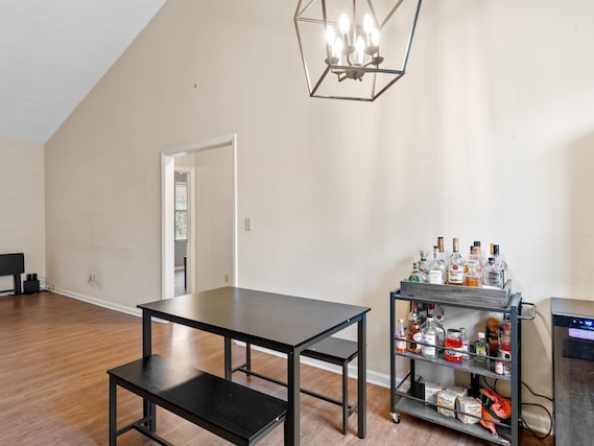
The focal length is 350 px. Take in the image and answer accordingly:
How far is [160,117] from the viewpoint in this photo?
13.8 ft

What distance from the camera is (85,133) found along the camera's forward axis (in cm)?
524

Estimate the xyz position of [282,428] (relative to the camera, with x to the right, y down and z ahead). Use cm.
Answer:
(-9, 121, 207)

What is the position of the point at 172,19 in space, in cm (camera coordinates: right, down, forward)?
(-143, -234, 407)

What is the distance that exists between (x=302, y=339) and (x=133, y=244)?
3.70 meters

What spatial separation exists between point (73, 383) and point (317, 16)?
11.2ft

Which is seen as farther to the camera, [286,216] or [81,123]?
[81,123]

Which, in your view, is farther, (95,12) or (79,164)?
(79,164)

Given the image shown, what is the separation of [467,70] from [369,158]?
83cm

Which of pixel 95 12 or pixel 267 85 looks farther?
pixel 95 12

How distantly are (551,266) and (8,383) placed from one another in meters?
3.75

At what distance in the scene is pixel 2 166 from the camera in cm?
562

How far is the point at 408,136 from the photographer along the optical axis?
2420 millimetres

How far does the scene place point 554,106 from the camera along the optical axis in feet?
6.34

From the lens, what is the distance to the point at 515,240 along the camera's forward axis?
2045 millimetres

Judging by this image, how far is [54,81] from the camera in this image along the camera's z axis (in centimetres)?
487

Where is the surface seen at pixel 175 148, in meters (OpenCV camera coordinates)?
(-1.37, -0.84, 4.01)

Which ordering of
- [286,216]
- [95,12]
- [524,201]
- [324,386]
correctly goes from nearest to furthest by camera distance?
1. [524,201]
2. [324,386]
3. [286,216]
4. [95,12]

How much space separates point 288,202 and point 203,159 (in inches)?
99.0

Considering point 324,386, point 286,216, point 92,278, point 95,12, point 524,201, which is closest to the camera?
point 524,201

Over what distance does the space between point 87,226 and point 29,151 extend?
6.51ft

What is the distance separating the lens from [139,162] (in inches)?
175

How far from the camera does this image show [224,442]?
1.96m
